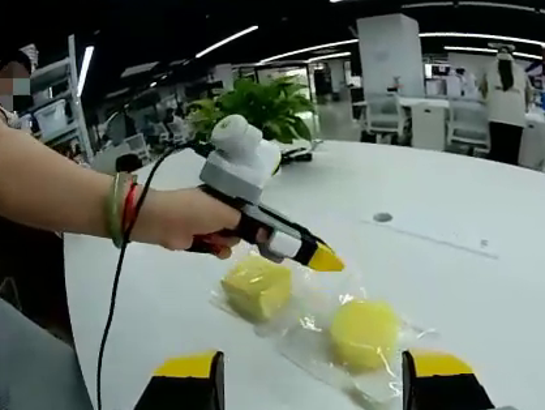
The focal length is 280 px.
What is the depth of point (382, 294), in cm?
37.3
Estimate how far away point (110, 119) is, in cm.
425.0
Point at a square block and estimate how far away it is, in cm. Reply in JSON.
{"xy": [256, 287], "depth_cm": 35.6}
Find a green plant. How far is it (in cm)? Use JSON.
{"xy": [271, 107], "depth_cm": 72.5}
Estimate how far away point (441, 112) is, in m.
2.597
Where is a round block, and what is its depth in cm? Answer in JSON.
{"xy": [363, 332], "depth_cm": 27.5}
